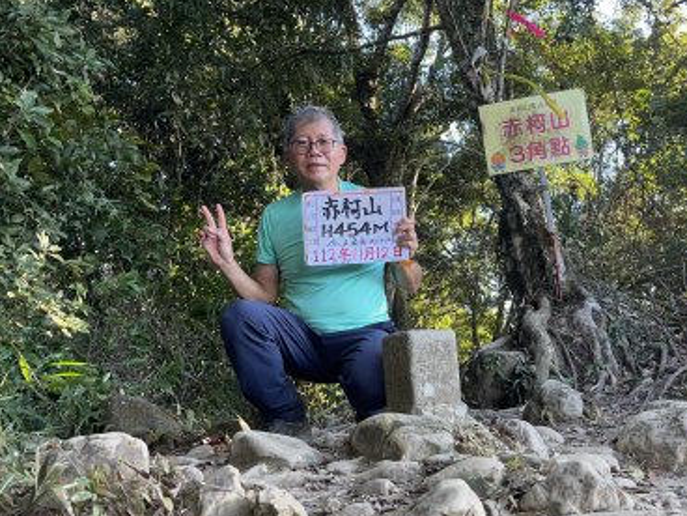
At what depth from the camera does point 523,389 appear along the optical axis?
14.3 ft

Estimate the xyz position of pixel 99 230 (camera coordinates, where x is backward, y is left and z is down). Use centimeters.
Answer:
(-415, 112, -12)

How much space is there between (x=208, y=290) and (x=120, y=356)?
51.7 inches

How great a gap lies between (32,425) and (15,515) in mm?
1368

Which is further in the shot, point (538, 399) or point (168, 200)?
point (168, 200)

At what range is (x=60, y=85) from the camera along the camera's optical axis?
395 cm

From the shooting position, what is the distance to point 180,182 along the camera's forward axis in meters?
5.86

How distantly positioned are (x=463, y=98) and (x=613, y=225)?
1.83 m

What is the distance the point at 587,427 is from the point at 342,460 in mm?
1244

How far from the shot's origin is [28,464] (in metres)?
2.49

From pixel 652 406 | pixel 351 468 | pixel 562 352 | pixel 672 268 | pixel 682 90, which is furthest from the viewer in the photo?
pixel 682 90

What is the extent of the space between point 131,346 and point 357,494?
89.3 inches

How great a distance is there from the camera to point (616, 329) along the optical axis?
4592mm

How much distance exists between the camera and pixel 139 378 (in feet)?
14.5

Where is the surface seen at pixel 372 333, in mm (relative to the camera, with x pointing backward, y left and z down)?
(-3509, -115, 299)

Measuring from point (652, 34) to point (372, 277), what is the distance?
613 centimetres

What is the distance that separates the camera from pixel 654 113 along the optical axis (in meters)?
7.61

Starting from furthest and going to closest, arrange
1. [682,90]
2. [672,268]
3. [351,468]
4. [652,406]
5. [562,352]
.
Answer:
1. [682,90]
2. [672,268]
3. [562,352]
4. [652,406]
5. [351,468]

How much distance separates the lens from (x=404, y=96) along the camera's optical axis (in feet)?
24.7

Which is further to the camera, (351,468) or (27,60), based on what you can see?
(27,60)

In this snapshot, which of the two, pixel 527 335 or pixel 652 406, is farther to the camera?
pixel 527 335

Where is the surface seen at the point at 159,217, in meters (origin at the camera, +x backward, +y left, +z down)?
(-5.28, 1.08, -0.24)

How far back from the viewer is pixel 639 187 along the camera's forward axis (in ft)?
20.5
